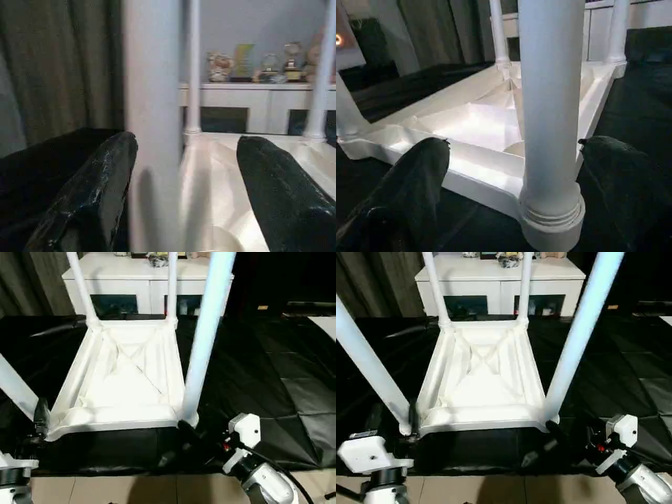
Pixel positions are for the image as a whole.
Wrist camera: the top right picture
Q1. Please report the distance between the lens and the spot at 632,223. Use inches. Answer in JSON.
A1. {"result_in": 2.7}

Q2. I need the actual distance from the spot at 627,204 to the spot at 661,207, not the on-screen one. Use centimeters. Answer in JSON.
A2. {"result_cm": 1.3}

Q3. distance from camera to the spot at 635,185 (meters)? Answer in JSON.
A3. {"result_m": 0.069}

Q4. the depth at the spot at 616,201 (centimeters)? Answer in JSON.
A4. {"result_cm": 7.6}

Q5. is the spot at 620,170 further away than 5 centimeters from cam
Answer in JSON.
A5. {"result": true}

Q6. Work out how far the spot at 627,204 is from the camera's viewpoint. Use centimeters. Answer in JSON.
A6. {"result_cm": 7.2}

